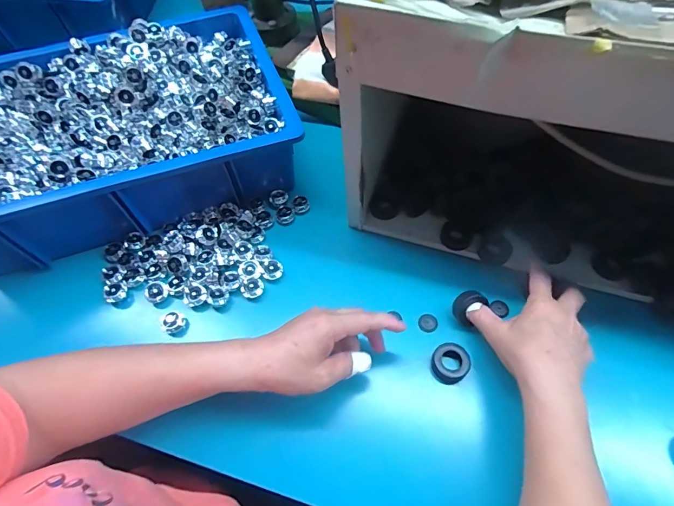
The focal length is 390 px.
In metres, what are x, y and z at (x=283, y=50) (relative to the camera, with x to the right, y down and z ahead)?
(-0.090, -0.344, 0.661)

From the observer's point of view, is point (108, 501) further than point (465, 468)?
No

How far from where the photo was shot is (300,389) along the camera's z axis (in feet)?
1.12

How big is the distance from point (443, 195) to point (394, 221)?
0.07 metres

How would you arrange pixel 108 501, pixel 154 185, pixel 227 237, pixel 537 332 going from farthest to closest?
pixel 227 237, pixel 154 185, pixel 537 332, pixel 108 501

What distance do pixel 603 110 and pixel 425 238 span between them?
24.6 cm

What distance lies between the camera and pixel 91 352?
35.1 cm

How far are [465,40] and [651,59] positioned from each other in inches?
4.53

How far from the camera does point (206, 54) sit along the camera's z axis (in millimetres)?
585

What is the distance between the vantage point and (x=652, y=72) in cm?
24.8

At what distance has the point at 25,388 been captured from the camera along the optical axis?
1.049 ft

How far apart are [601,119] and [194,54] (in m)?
0.54

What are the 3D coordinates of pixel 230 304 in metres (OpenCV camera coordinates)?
(-0.126, 0.061, 0.463)

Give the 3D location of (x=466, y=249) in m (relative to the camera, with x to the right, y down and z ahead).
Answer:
(0.160, -0.004, 0.478)

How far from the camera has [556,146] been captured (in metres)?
0.44

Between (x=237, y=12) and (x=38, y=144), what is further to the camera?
(x=237, y=12)

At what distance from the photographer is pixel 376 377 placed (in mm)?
420

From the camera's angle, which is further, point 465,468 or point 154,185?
point 154,185

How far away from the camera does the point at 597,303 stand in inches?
17.64

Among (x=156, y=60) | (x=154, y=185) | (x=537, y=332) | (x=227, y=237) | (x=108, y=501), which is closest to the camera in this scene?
(x=108, y=501)

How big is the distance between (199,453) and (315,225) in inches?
11.62

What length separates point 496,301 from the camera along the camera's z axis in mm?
448

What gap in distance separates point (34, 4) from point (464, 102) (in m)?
0.86
